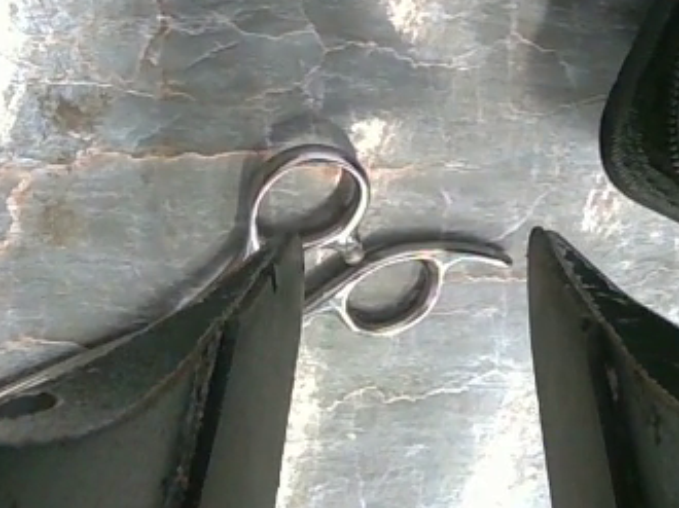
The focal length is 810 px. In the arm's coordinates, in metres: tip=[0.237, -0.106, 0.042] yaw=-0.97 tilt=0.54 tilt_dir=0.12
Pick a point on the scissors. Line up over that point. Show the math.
Scissors: at (332, 288)
Going straight down, the gripper lands at: (374, 178)
Offset right in the image ≈ -0.011 m
Offset up in the image ≈ -0.027 m
Image right, in the arm's axes = (cos(yaw), sin(yaw)) = (cos(-0.97), sin(-0.97)) = (0.565, -0.825)
Image up, in the arm's axes = (-sin(yaw), cos(yaw)) = (0.825, 0.565)
Move = offset right × image right + offset up × image up = -0.011 × (0.565, -0.825) + (-0.027) × (0.825, 0.565) = (-0.028, -0.006) m
Goal = tip + move = (0.237, -0.106) + (-0.028, -0.006) = (0.209, -0.112) m
Length of the move = √((-0.028)² + (-0.006)²) = 0.029 m
Lined up before moving (within 0.02 m)? 0.029 ≥ 0.02, so no
